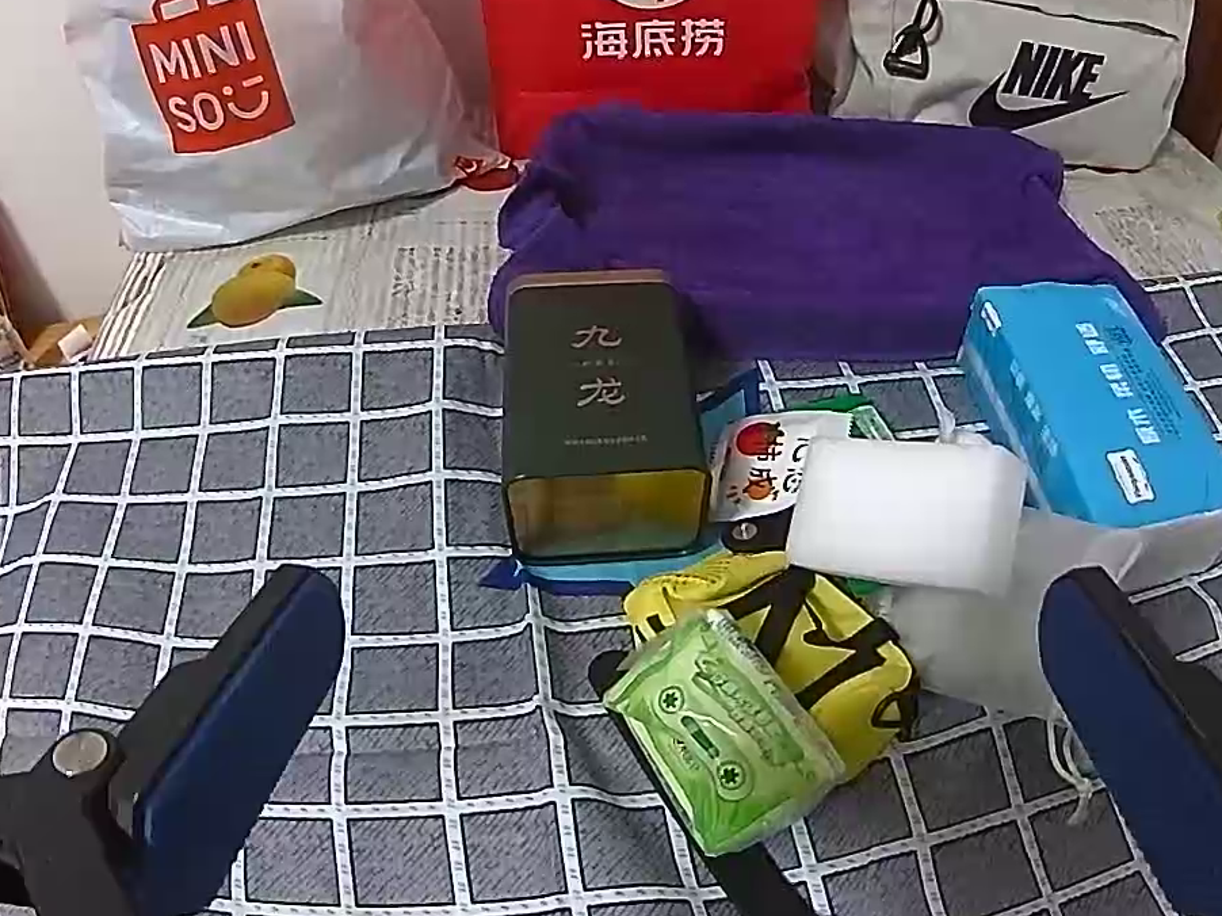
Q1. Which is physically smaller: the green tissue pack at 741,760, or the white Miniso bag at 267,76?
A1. The green tissue pack.

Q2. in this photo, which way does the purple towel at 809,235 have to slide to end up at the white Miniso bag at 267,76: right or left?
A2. Left.

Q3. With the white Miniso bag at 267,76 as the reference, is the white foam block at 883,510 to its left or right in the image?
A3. Right.

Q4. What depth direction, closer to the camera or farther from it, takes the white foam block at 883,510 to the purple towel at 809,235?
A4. Farther.

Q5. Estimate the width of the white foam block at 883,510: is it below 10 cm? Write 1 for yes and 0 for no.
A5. 1

